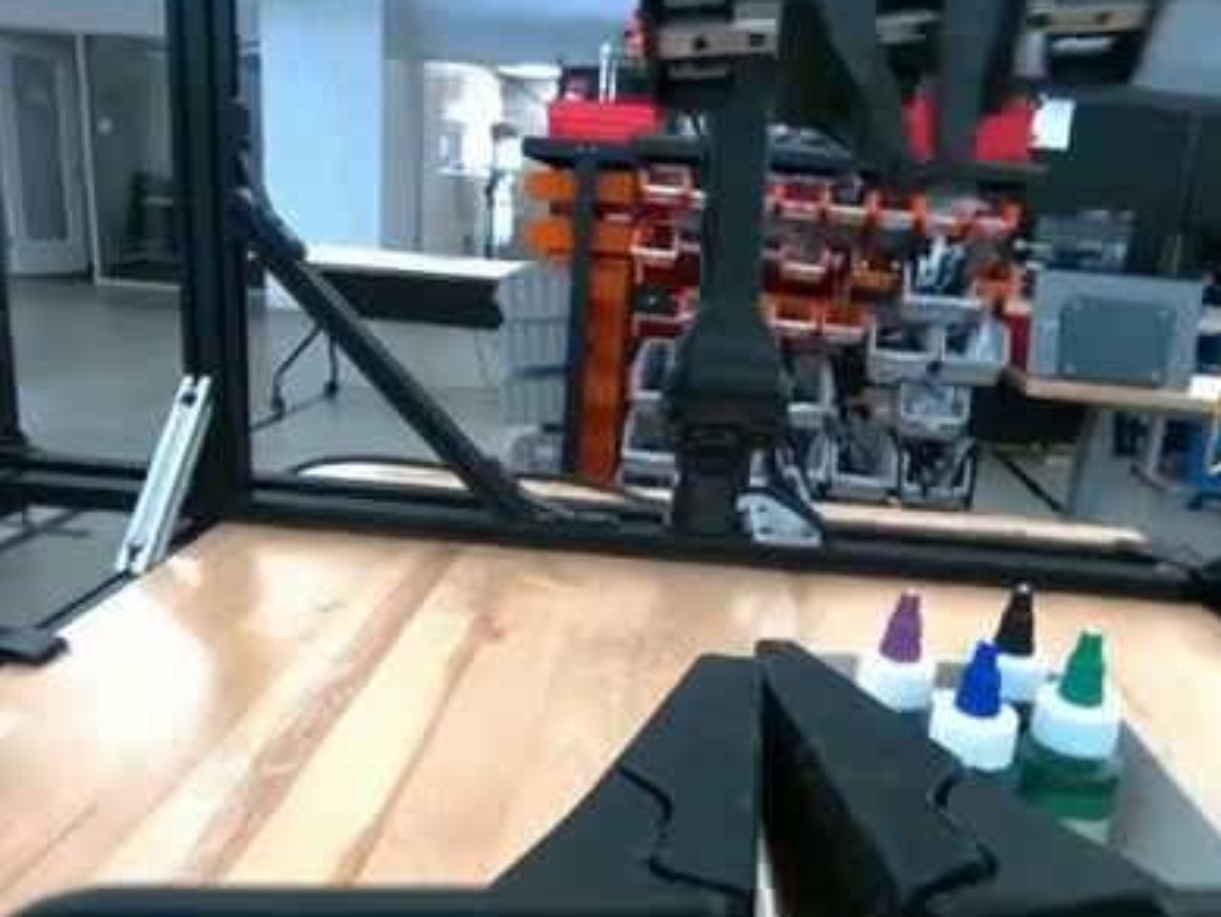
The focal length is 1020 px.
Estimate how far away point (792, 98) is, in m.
0.377
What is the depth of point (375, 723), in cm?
48.8
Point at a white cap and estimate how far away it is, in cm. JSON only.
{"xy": [1078, 733], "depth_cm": 33.2}
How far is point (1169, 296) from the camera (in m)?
2.152
